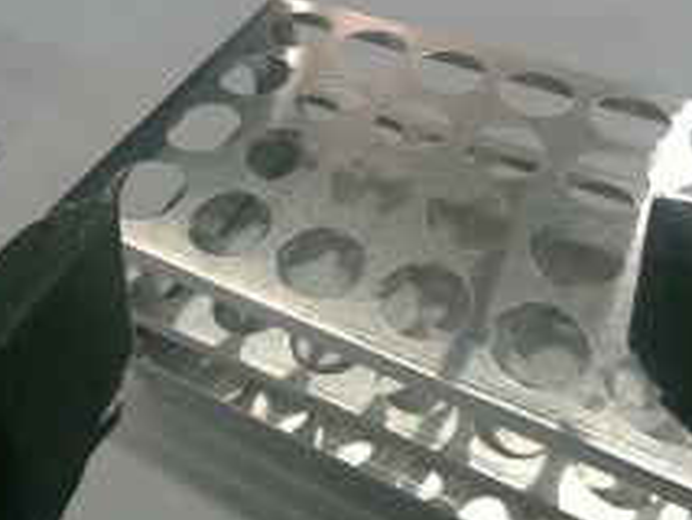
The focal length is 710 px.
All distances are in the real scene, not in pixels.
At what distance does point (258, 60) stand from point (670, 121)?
0.344 ft

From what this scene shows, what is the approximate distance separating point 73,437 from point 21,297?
19 millimetres

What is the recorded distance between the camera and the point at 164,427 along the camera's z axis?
202mm

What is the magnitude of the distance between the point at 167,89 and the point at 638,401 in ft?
0.784

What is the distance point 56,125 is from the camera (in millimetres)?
289

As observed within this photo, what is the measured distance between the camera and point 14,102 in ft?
0.981

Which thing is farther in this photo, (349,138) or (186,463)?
(186,463)

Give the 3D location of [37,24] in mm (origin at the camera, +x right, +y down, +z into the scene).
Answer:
(-150, -115, 337)

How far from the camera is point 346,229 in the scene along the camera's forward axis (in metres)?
0.150

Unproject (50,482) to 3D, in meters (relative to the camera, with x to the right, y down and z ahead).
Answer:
(-0.032, 0.024, 0.076)

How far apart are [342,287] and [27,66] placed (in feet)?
0.795

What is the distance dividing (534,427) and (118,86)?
24.7 centimetres

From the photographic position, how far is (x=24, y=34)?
0.332 meters

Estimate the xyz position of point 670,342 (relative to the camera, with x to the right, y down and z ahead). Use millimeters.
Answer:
(43, 11, 94)

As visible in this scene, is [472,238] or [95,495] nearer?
[472,238]

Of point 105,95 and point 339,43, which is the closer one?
point 339,43

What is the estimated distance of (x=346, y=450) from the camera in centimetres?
17.9

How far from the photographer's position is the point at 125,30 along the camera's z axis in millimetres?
330

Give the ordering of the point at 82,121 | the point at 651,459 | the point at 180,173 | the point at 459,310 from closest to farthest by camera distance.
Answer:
1. the point at 651,459
2. the point at 459,310
3. the point at 180,173
4. the point at 82,121

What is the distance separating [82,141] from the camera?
28.1 cm

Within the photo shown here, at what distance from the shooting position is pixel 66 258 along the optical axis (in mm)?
83

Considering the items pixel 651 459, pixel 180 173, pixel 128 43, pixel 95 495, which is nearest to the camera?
pixel 651 459

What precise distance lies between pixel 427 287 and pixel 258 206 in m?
0.043
